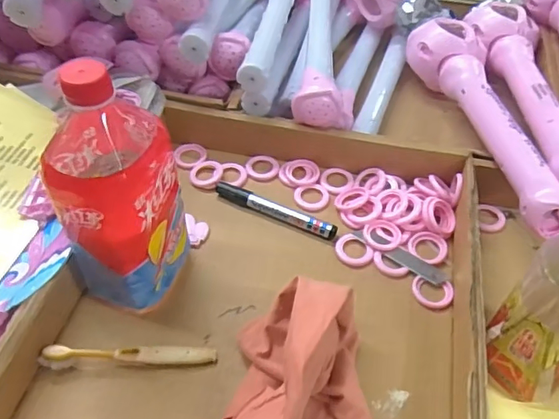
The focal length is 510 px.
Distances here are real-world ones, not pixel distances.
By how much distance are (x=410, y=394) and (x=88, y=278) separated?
28.7cm

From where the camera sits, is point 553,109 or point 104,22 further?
point 104,22

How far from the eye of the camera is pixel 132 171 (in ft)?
1.154

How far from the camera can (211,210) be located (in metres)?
0.533

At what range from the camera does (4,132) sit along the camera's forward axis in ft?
1.765

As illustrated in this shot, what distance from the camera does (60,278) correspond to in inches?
16.92

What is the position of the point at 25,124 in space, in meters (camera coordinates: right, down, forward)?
(-0.272, -0.091, 0.552)

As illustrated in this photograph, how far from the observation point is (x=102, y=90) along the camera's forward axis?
33.1 cm

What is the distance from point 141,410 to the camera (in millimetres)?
401

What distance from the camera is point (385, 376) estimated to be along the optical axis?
1.388ft

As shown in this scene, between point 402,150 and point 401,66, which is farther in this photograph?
point 401,66

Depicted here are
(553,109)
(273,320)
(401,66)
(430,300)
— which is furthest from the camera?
(401,66)

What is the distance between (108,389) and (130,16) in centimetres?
38.5

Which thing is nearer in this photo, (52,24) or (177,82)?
(52,24)

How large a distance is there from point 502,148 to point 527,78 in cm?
14.5

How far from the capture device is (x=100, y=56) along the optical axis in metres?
0.591

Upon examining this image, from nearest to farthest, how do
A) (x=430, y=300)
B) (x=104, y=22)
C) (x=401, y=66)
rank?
1. (x=430, y=300)
2. (x=104, y=22)
3. (x=401, y=66)

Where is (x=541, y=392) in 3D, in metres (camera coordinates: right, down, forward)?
(0.200, 0.140, 0.387)

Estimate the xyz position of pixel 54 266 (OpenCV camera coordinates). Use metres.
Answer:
(-0.186, 0.047, 0.427)

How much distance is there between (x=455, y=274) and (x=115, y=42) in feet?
1.470

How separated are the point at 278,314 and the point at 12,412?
21.4 centimetres

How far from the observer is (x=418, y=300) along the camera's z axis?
0.468 m

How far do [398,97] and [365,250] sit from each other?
26.0 cm
